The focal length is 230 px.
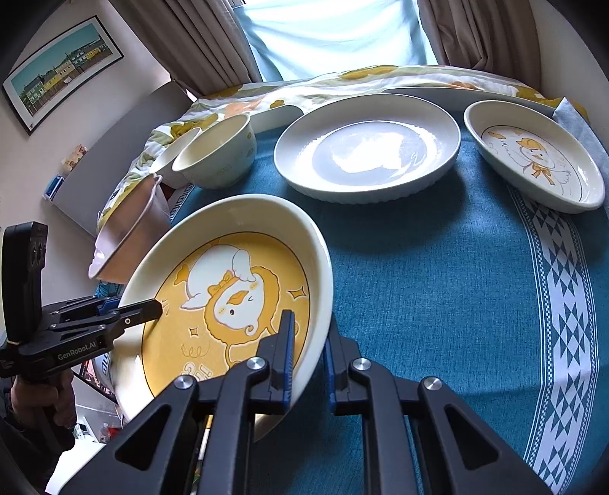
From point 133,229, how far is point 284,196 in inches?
6.28

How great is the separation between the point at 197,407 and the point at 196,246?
0.170m

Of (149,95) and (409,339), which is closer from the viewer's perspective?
(409,339)

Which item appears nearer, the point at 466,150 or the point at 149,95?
the point at 466,150

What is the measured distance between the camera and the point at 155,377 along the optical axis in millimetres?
145

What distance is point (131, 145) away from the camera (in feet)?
2.777

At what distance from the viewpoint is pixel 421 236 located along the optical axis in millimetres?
146

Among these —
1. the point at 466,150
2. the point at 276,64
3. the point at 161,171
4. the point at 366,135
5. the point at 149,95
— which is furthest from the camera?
the point at 276,64

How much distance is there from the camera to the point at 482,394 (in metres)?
0.083

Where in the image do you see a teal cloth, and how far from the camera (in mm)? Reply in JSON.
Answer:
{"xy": [457, 286], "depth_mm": 120}

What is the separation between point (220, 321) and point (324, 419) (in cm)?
9.7

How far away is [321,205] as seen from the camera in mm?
192

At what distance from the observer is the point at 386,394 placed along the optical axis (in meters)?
0.062

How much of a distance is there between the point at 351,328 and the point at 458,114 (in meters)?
0.271

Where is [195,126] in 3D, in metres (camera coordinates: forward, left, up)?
(0.941, 0.553, 0.672)

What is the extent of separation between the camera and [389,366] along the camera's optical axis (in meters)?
0.112

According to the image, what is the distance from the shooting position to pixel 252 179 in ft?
0.841

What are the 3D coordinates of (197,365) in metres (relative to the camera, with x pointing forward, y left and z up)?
(0.142, 0.078, -0.075)
